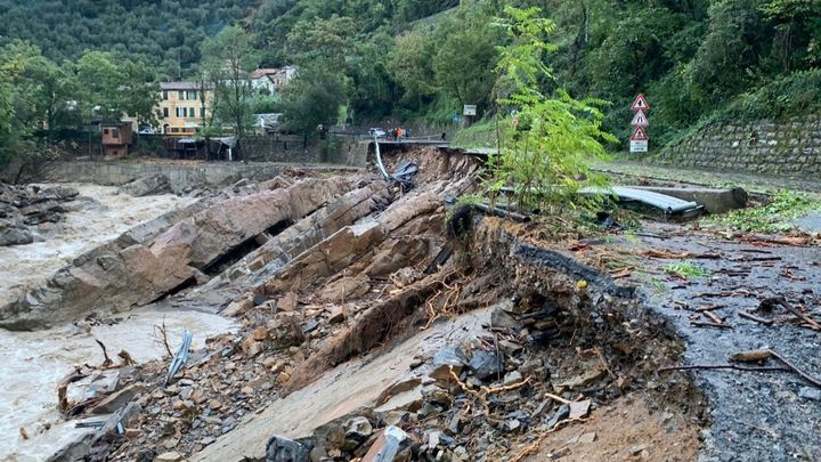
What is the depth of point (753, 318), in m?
4.332
